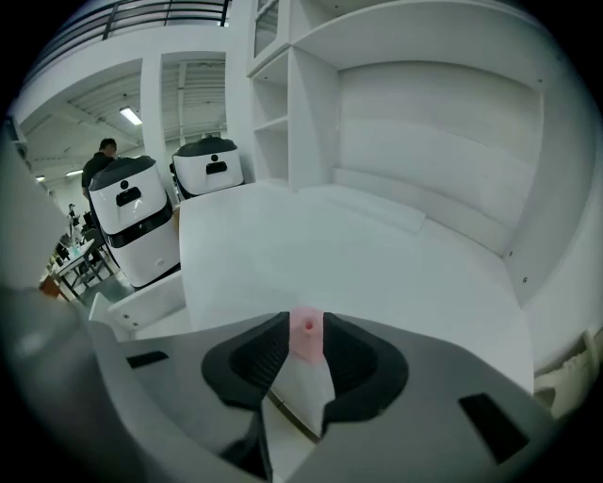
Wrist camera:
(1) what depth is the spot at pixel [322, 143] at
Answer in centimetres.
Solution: 47.8 cm
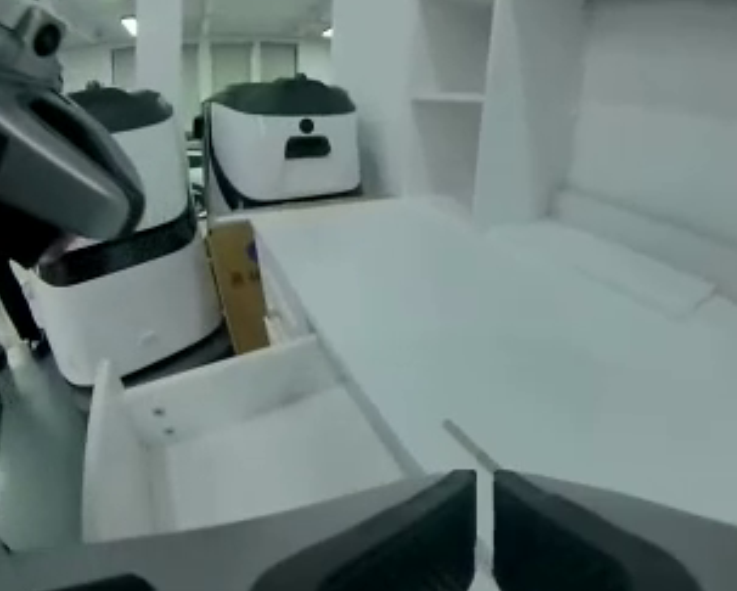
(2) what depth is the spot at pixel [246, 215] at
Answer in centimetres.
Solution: 108.8 cm
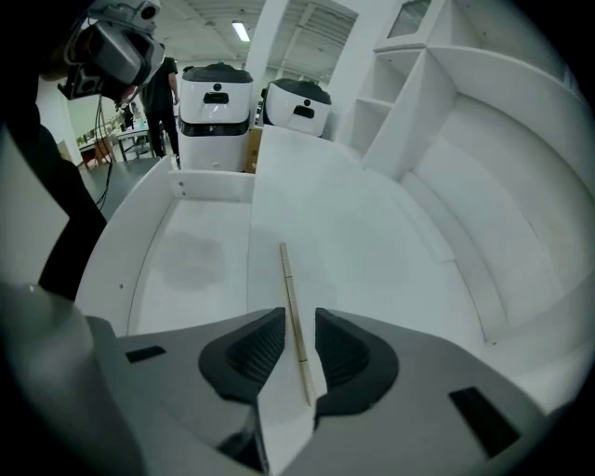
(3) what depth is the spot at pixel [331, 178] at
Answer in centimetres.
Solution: 32.1 cm
